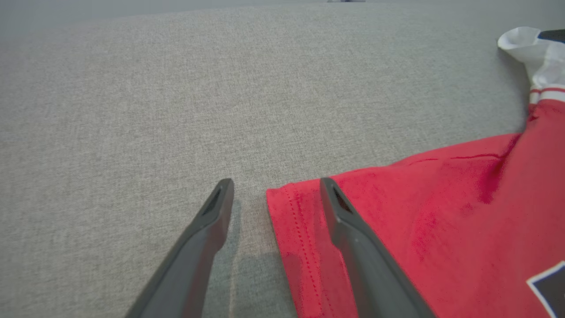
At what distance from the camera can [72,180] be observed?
12.7 centimetres

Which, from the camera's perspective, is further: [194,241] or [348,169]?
[348,169]

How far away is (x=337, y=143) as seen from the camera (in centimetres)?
15.2

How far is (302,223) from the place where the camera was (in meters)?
0.119

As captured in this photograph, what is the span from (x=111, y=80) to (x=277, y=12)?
7.17 inches

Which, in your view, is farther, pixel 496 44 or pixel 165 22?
pixel 496 44

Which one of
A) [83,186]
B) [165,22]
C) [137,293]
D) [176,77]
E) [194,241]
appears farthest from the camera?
[165,22]

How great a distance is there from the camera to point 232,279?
0.110 meters

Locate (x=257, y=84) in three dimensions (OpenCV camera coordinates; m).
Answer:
(-0.021, -0.067, 0.174)

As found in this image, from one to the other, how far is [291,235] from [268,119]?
0.083 m

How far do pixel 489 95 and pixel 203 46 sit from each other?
27.1 centimetres

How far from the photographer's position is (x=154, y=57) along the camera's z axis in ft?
0.606

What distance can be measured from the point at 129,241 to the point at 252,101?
11.9 centimetres

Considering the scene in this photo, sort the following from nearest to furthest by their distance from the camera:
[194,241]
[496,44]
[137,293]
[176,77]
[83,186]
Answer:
1. [194,241]
2. [137,293]
3. [83,186]
4. [176,77]
5. [496,44]

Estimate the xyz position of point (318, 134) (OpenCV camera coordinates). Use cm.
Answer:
(2.6, -2.4, 15.5)

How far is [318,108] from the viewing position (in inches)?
6.54

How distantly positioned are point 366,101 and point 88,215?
0.663 feet

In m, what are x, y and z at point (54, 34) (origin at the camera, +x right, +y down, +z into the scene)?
(-0.226, -0.132, 0.200)

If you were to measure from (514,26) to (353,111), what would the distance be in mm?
342

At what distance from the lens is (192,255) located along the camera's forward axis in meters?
0.068

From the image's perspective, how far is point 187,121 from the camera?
0.498 ft

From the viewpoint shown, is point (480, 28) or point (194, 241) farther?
point (480, 28)

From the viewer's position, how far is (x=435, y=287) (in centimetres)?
11.4
